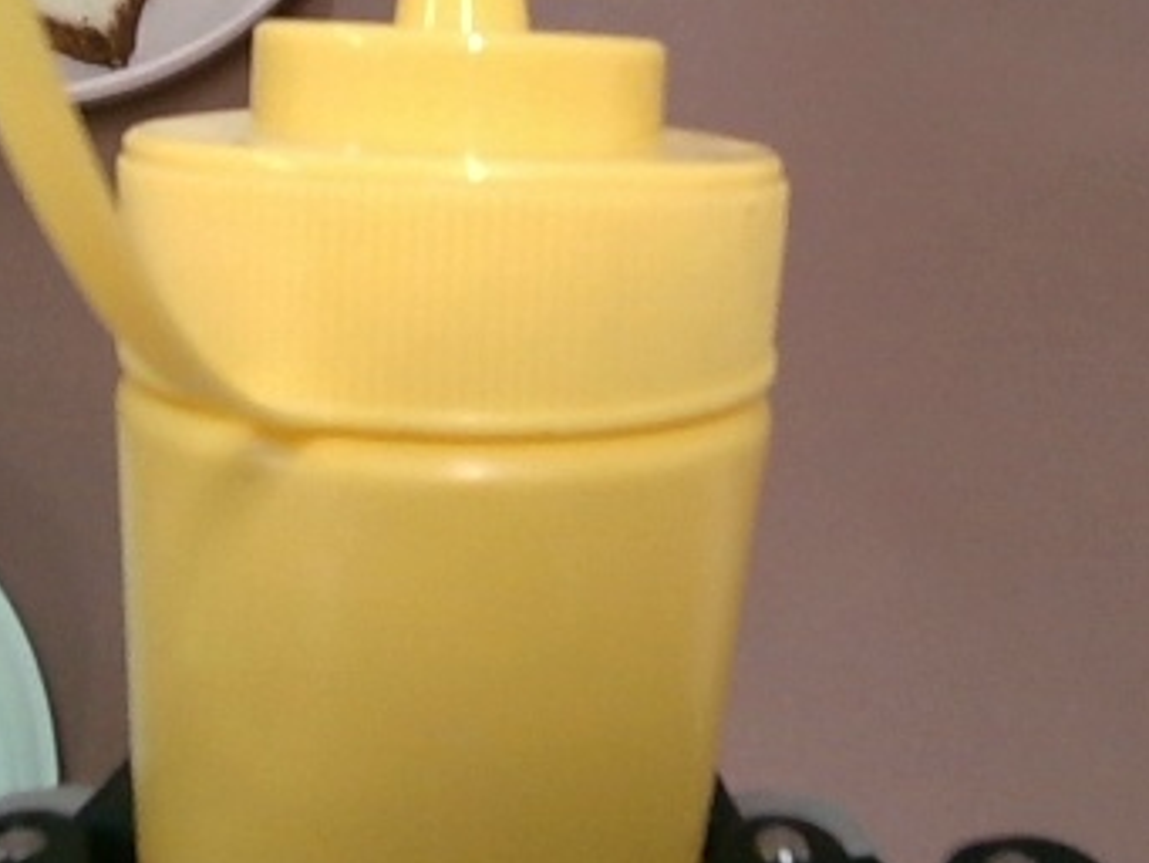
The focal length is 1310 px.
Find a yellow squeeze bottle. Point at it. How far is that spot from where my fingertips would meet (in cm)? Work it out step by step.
Where the fingertips would meet: at (444, 733), depth: about 16.4 cm
Yellow squeeze bottle: at (436, 581), depth: about 8.7 cm
Forward = object depth - fingertip depth = 8.7 - 16.4 = -7.7 cm
Right of the fingertips: about 0.5 cm
Down from the fingertips: about -3.8 cm
Distance = sqrt(forward^2 + right^2 + down^2) = sqrt((-7.7)^2 + 0.5^2 + (-3.8)^2) = 8.6 cm
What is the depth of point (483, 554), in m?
0.087
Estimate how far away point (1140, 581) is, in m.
0.350
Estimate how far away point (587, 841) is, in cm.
9.7
